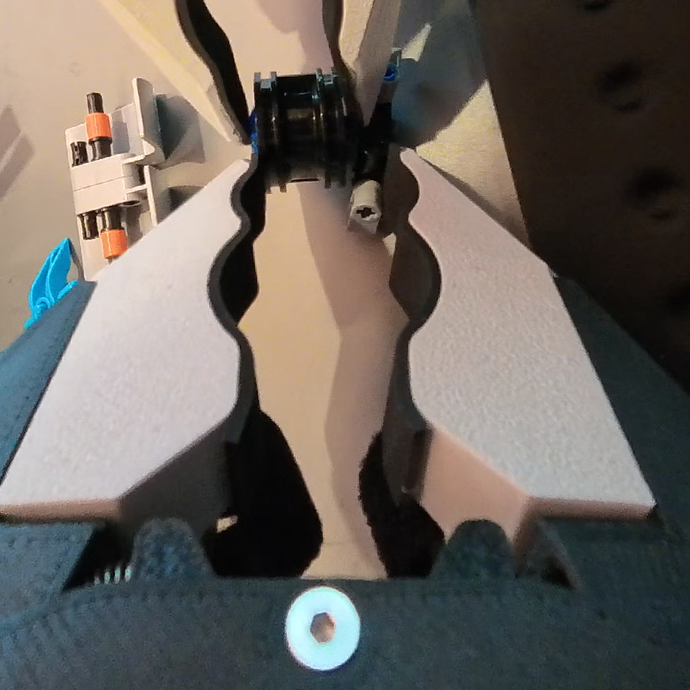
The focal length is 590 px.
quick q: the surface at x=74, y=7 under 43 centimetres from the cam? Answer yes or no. Yes.
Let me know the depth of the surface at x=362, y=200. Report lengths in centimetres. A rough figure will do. 14 centimetres.
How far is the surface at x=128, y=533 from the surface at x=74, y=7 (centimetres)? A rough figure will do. 21 centimetres.
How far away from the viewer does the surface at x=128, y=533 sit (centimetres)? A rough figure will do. 7 centimetres.
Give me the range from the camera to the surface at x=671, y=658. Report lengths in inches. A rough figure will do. 2 inches.
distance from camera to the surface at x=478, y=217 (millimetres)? 106 millimetres.
